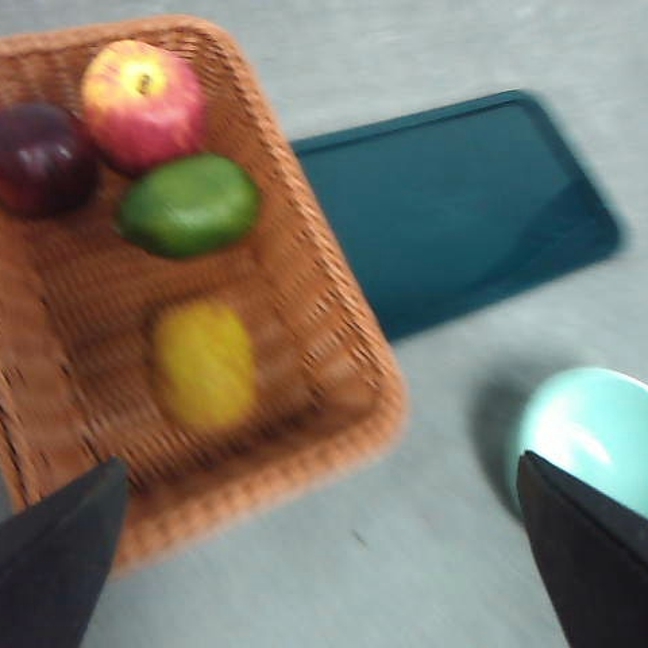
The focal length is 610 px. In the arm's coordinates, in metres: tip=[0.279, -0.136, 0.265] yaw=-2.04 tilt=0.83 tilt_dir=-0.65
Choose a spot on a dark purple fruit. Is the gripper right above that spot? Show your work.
Dark purple fruit: at (38, 158)
Spot straight below the gripper: (242, 571)
Gap right in the picture ≈ -0.125 m
Gap up in the picture ≈ 0.197 m
Picture right, in the arm's axes = (cos(yaw), sin(yaw)) = (cos(-2.04), sin(-2.04)) = (-0.452, -0.892)
Picture up, in the arm's axes = (-sin(yaw), cos(yaw)) = (0.892, -0.452)
Move = gap right · picture right + gap up · picture up = -0.125 · (-0.452, -0.892) + 0.197 · (0.892, -0.452) = (0.232, 0.022) m
Goal = tip + move = (0.279, -0.136) + (0.232, 0.022) = (0.511, -0.114) m
Distance to move = √(0.232² + 0.022²) = 0.233 m
Lined up (within 0.02 m)? 0.233 ≥ 0.02, so no
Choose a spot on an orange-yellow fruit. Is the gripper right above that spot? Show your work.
Orange-yellow fruit: at (205, 363)
Spot straight below the gripper: (242, 571)
Gap right in the picture ≈ -0.028 m
Gap up in the picture ≈ 0.093 m
Picture right, in the arm's axes = (cos(yaw), sin(yaw)) = (cos(-2.04), sin(-2.04)) = (-0.452, -0.892)
Picture up, in the arm's axes = (-sin(yaw), cos(yaw)) = (0.892, -0.452)
Move = gap right · picture right + gap up · picture up = -0.028 · (-0.452, -0.892) + 0.093 · (0.892, -0.452) = (0.096, -0.017) m
Goal = tip + move = (0.279, -0.136) + (0.096, -0.017) = (0.375, -0.153) m
Distance to move = √(0.096² + (-0.017)²) = 0.097 m
Lined up (within 0.02 m)? 0.097 ≥ 0.02, so no
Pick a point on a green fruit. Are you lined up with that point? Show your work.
Green fruit: at (191, 203)
Spot straight below the gripper: (242, 571)
Gap right in the picture ≈ -0.044 m
Gap up in the picture ≈ 0.185 m
Picture right, in the arm's axes = (cos(yaw), sin(yaw)) = (cos(-2.04), sin(-2.04)) = (-0.452, -0.892)
Picture up, in the arm's axes = (-sin(yaw), cos(yaw)) = (0.892, -0.452)
Move = gap right · picture right + gap up · picture up = -0.044 · (-0.452, -0.892) + 0.185 · (0.892, -0.452) = (0.185, -0.044) m
Goal = tip + move = (0.279, -0.136) + (0.185, -0.044) = (0.464, -0.180) m
Distance to move = √(0.185² + (-0.044)²) = 0.190 m
Lined up (within 0.02 m)? 0.190 ≥ 0.02, so no
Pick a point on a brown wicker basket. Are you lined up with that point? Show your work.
Brown wicker basket: at (342, 344)
Spot straight below the gripper: (242, 571)
Gap right in the picture ≈ 0.046 m
Gap up in the picture ≈ 0.117 m
Picture right, in the arm's axes = (cos(yaw), sin(yaw)) = (cos(-2.04), sin(-2.04)) = (-0.452, -0.892)
Picture up, in the arm's axes = (-sin(yaw), cos(yaw)) = (0.892, -0.452)
Move = gap right · picture right + gap up · picture up = 0.046 · (-0.452, -0.892) + 0.117 · (0.892, -0.452) = (0.084, -0.094) m
Goal = tip + move = (0.279, -0.136) + (0.084, -0.094) = (0.363, -0.230) m
Distance to move = √(0.084² + (-0.094)²) = 0.126 m
Lined up (within 0.02 m)? 0.126 ≥ 0.02, so no
